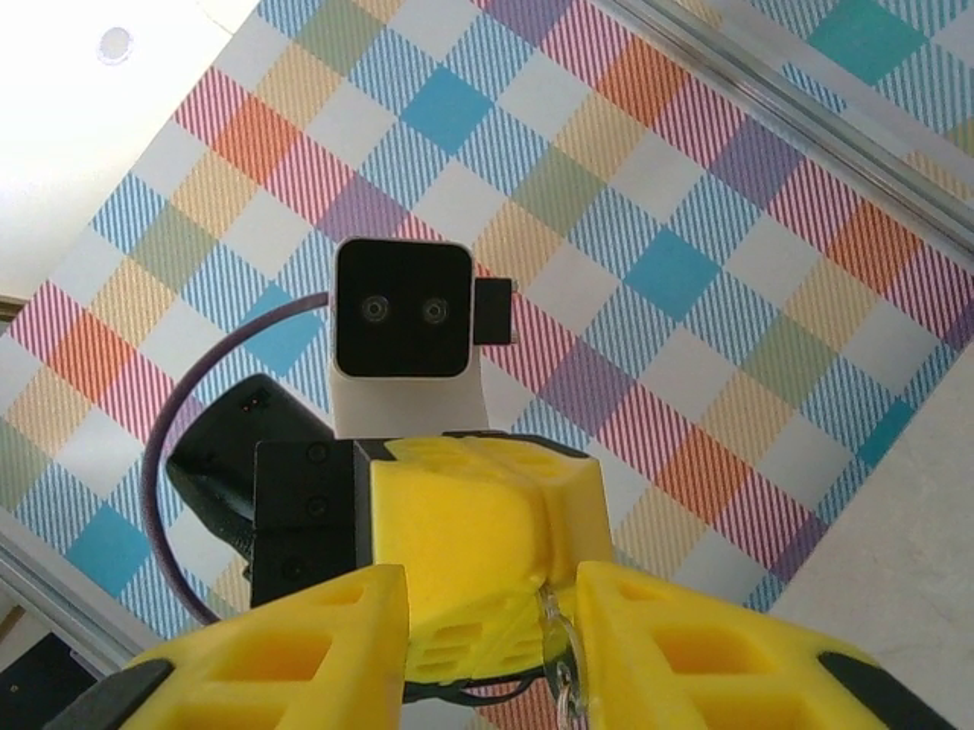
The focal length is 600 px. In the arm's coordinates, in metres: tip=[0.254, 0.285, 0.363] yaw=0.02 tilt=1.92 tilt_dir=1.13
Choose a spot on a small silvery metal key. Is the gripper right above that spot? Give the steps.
Small silvery metal key: pixel (559, 637)
Where the gripper would land: (501, 602)
Offset right in the image ≈ 0.000 m
Offset up in the image ≈ 0.003 m
Image right, in the arm's axes = (cos(yaw), sin(yaw)) = (cos(0.02), sin(0.02)) = (1.000, 0.020)
Image up, in the arm's axes = (-sin(yaw), cos(yaw)) = (-0.020, 1.000)
Move = offset right × image right + offset up × image up = 0.000 × (1.000, 0.020) + 0.003 × (-0.020, 1.000) = (0.000, 0.003) m
Goal = tip + move = (0.254, 0.285) + (0.000, 0.003) = (0.254, 0.288) m
Length of the move = √(0.000² + 0.003²) = 0.003 m
Lined up (within 0.02 m)? 0.003 < 0.02, so yes
